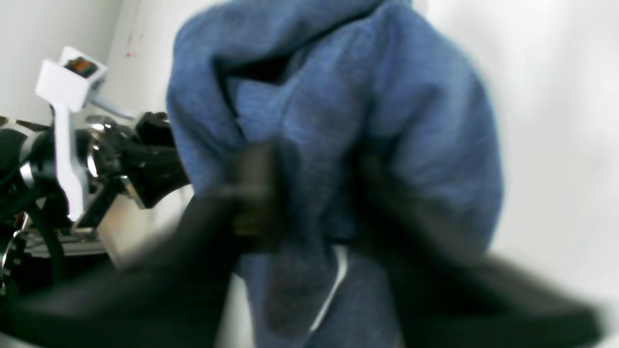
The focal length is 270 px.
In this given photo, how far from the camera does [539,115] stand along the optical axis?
0.137 meters

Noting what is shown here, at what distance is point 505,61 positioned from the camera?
15.0 cm

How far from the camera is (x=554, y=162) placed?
0.131 m

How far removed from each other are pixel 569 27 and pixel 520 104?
0.045 m

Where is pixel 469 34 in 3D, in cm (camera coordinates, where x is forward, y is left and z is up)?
(16.3, -9.9, 8.7)

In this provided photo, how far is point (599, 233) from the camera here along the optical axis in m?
0.119

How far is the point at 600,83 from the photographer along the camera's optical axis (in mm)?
125

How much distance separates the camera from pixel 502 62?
0.151 m

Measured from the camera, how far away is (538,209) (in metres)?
0.133

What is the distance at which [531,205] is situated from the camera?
13.5 centimetres

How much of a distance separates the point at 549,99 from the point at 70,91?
0.296 metres

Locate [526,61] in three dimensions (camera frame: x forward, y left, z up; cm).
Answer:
(14.4, -11.9, 6.2)

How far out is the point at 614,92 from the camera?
0.121 m

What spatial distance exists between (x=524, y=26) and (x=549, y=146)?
7.0 cm

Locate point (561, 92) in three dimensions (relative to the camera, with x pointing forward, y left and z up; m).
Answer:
(0.133, -0.128, 0.042)
